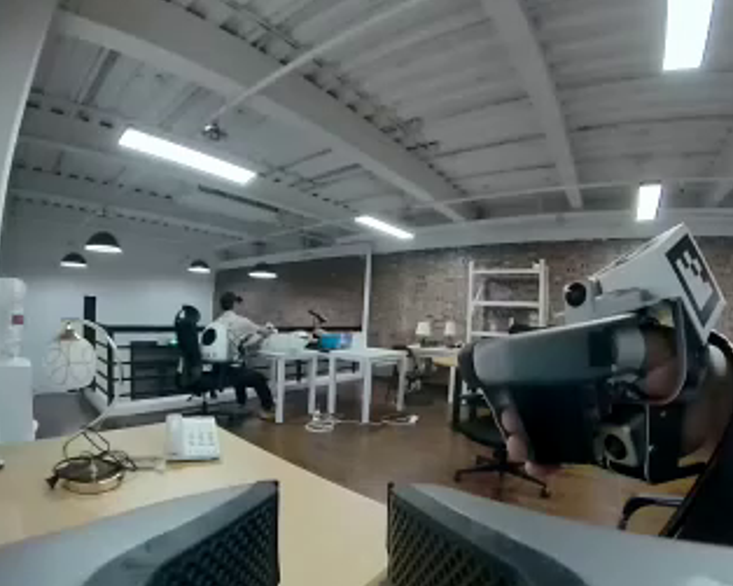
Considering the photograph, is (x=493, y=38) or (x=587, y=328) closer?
(x=587, y=328)

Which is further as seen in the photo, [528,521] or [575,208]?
[575,208]

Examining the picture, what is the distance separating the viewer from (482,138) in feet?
10.814

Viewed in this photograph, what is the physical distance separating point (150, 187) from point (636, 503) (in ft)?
18.717

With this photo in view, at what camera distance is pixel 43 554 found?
0.041 meters

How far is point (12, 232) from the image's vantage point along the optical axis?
385.2 cm

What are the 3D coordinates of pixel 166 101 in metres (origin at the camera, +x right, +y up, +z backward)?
(-1.650, 1.673, -2.551)

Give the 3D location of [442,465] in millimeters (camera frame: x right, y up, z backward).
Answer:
(655, -1423, -2724)

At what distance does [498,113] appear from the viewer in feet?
9.293

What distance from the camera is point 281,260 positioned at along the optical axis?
607.4 cm

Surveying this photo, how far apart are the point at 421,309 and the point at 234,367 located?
313.2 cm

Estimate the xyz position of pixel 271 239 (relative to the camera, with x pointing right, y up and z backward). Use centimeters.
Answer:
(-164.4, 96.2, -602.8)

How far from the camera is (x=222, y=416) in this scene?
11.382ft

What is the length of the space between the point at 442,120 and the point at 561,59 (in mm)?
1162

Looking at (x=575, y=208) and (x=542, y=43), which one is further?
(x=575, y=208)

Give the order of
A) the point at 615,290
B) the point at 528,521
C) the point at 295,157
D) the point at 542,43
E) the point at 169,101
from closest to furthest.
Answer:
the point at 528,521 → the point at 615,290 → the point at 542,43 → the point at 169,101 → the point at 295,157

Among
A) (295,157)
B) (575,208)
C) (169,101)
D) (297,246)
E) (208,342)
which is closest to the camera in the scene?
(169,101)

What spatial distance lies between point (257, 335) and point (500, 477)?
107.80 inches

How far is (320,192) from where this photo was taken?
16.132 feet

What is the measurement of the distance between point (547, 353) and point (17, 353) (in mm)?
2368

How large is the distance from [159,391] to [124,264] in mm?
2730

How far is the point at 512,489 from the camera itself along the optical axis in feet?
7.515

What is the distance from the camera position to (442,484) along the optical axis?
94.39 inches
